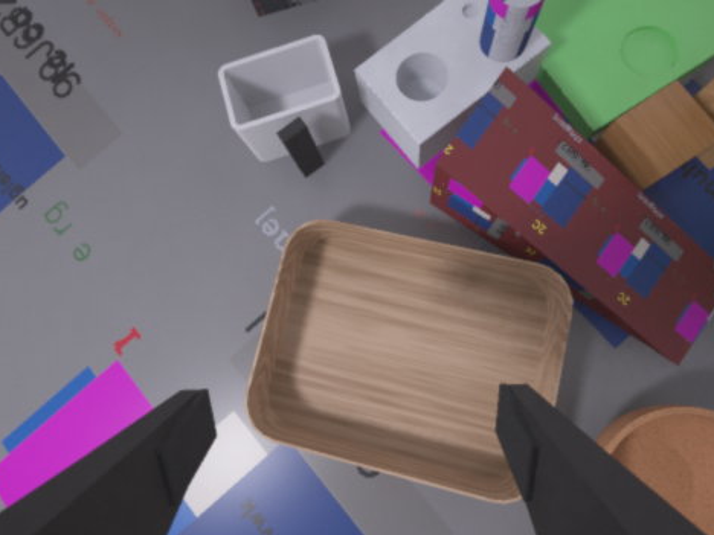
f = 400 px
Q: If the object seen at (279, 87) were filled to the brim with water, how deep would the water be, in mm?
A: 39
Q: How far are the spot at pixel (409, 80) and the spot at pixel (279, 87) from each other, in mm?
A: 88
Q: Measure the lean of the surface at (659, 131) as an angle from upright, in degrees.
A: 90
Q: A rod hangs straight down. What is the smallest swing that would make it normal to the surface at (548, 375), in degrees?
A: 90
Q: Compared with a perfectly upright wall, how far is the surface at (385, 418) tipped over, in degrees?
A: 90
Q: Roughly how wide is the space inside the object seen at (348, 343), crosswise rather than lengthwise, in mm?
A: 126
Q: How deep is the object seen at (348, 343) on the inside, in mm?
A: 34
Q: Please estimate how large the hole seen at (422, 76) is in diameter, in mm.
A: 32
